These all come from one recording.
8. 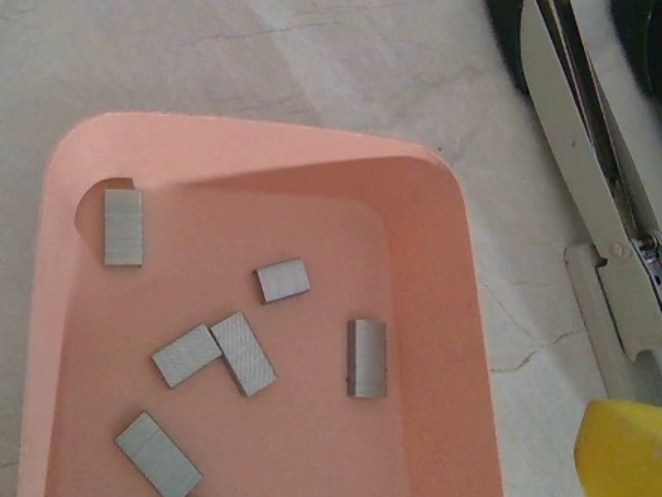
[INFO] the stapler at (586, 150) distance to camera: 25.4cm.
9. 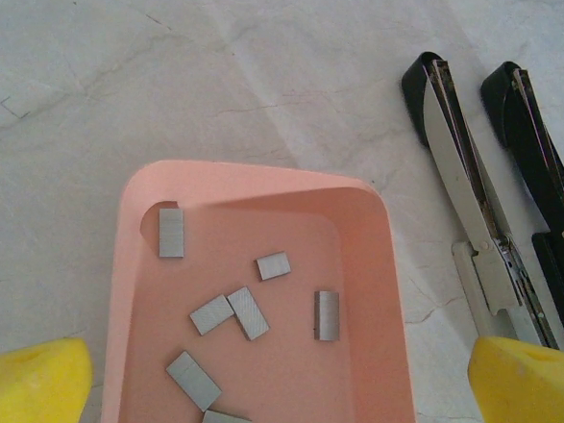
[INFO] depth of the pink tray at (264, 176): 18.6cm.
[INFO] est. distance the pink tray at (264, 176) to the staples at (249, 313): 7.1cm.
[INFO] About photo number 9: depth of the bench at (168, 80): 22.6cm.
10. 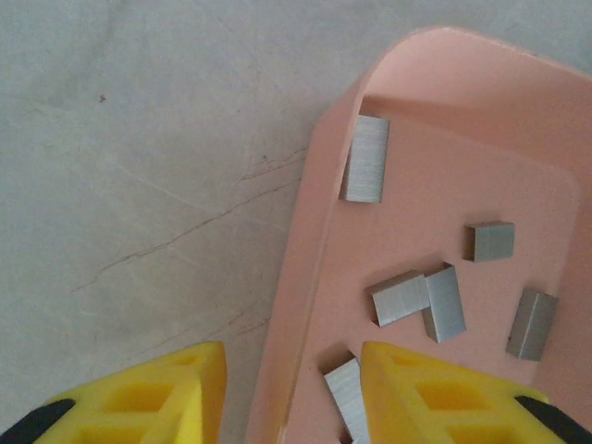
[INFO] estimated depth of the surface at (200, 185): 10.4cm.
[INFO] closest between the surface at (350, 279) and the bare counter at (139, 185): The bare counter at (139, 185).
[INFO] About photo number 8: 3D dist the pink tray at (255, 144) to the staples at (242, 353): 6.8cm.
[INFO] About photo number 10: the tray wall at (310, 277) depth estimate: 7.3cm.
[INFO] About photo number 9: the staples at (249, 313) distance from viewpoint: 19.5cm.
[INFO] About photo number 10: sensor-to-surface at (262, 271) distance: 11.3cm.
